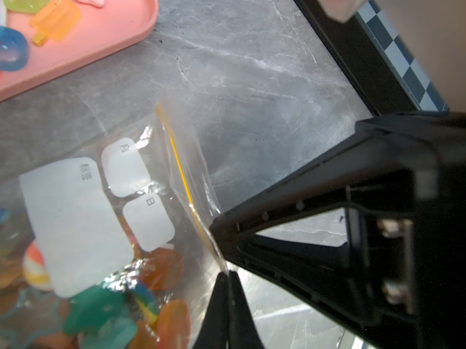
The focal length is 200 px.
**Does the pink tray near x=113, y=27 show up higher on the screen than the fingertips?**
Yes.

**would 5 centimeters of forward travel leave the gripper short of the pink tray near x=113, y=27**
yes

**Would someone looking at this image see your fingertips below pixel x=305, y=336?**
No.

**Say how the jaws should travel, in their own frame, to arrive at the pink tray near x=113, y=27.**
Measured from the fingertips in the gripper frame, the pink tray near x=113, y=27 lies 7.9 centimeters to the left, 11.0 centimeters up and 9.9 centimeters forward.

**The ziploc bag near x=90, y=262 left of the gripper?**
yes

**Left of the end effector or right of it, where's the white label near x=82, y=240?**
The answer is left.

